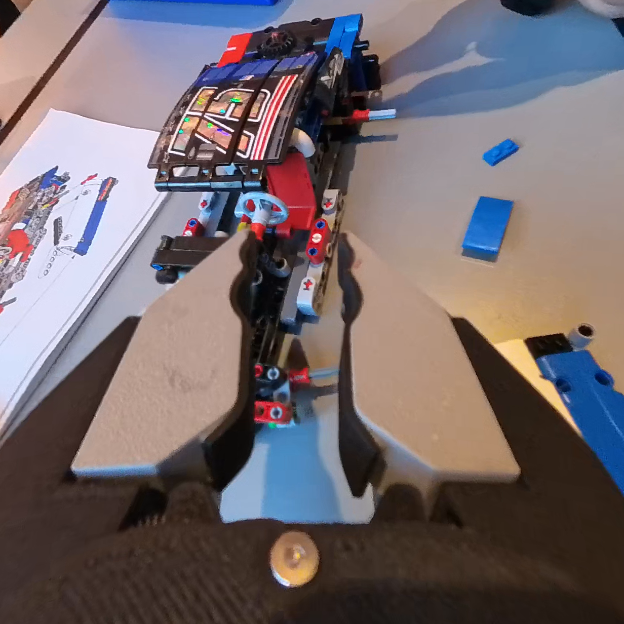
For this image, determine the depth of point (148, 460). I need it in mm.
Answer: 66
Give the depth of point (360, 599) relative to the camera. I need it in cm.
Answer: 5.0
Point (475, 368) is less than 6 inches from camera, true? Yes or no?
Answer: Yes
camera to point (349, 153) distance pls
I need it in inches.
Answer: 9.7
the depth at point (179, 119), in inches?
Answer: 7.7
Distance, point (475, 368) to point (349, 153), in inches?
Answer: 7.8
